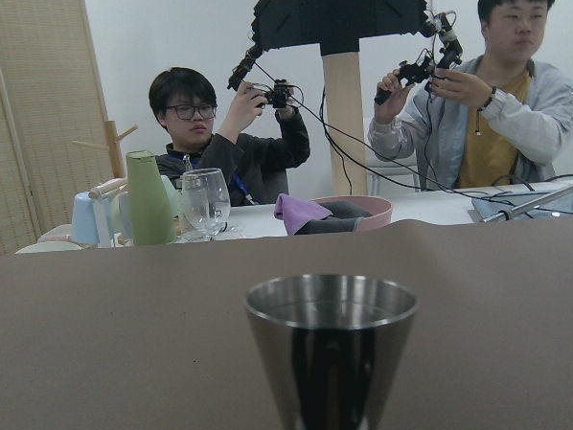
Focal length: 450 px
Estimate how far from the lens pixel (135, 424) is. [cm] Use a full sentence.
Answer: Pixel (135, 424) is at a depth of 28.3 centimeters.
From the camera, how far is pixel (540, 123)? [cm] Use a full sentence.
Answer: The distance between the lens and pixel (540, 123) is 117.8 centimeters.
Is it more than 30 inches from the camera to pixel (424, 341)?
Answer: No.
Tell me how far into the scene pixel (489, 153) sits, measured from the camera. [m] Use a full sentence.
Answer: Pixel (489, 153) has a depth from the camera of 1.353 meters.
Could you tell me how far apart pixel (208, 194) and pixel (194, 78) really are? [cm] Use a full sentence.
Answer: Taking depth into account, pixel (208, 194) and pixel (194, 78) are 70.7 centimeters apart.
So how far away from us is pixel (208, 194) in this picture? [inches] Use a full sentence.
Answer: Pixel (208, 194) is at a depth of 28.2 inches.
